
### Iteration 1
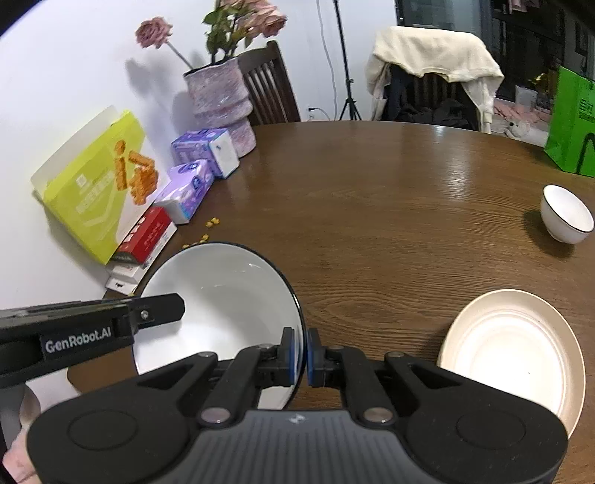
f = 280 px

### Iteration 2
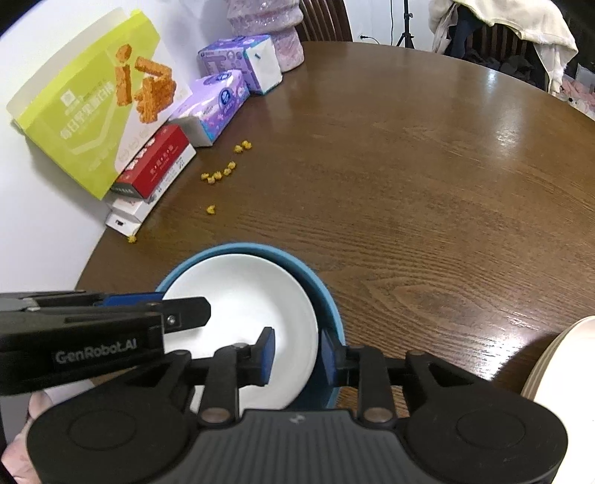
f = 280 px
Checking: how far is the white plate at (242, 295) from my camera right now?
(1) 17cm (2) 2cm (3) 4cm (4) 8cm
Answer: (1) 17cm
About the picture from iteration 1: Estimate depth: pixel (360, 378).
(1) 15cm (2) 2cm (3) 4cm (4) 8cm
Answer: (4) 8cm
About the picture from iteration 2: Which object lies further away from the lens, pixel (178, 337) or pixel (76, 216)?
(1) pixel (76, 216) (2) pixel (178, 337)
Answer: (1) pixel (76, 216)
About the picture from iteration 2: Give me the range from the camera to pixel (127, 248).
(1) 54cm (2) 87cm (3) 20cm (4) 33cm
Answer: (4) 33cm
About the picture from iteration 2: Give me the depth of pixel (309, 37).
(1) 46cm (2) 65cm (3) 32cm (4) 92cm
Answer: (2) 65cm
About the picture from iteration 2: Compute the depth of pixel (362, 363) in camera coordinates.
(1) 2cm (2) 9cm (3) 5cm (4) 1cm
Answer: (2) 9cm
